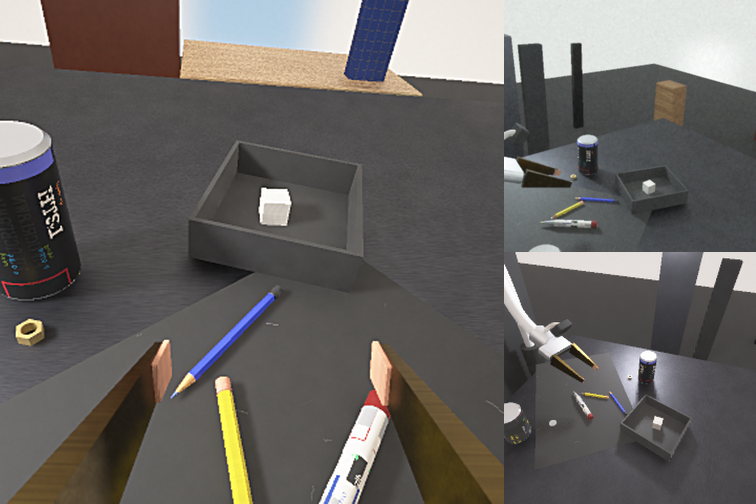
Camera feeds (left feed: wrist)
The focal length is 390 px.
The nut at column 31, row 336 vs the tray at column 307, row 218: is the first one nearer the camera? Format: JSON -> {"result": true}
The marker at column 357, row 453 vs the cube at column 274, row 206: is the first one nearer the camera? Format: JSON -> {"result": true}
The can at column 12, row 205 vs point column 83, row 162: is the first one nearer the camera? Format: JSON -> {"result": true}
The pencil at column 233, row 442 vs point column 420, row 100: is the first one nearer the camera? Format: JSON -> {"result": true}
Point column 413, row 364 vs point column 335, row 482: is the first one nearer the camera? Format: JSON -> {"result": false}
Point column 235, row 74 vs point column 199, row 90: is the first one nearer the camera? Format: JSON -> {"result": false}
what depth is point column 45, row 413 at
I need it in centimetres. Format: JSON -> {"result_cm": 23.9}
